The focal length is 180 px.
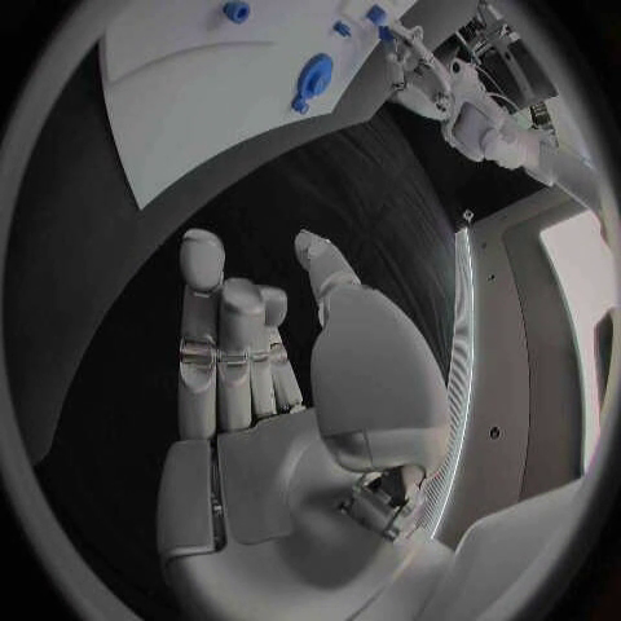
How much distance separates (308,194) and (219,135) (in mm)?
767

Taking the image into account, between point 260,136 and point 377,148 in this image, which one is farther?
point 377,148

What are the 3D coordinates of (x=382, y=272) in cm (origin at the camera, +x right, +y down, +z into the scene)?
(47.2, -17.9, 100.5)

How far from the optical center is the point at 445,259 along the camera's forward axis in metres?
1.580

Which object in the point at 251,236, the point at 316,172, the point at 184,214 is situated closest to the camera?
the point at 184,214

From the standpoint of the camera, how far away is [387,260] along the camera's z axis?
104.7cm

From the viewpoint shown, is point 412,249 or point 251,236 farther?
point 412,249

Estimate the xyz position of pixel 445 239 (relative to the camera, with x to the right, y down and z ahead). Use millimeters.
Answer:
(1746, -685, 1693)

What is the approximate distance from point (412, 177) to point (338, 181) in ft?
4.076

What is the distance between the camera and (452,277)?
1.615 metres

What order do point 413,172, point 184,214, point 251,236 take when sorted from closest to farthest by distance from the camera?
1. point 184,214
2. point 251,236
3. point 413,172

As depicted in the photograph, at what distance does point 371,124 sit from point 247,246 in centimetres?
173.9

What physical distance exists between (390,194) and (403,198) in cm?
21.6

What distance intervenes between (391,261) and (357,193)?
16.75 inches

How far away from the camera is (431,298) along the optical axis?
1274mm

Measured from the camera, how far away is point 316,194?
855 millimetres

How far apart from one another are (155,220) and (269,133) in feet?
0.635

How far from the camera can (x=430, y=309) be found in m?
1.237

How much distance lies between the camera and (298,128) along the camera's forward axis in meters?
0.267

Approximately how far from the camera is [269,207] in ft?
2.347

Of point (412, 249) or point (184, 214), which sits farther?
point (412, 249)

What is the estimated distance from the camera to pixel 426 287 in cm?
125.1

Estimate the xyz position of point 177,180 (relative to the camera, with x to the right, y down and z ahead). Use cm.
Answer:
(-14.0, -11.2, 14.0)
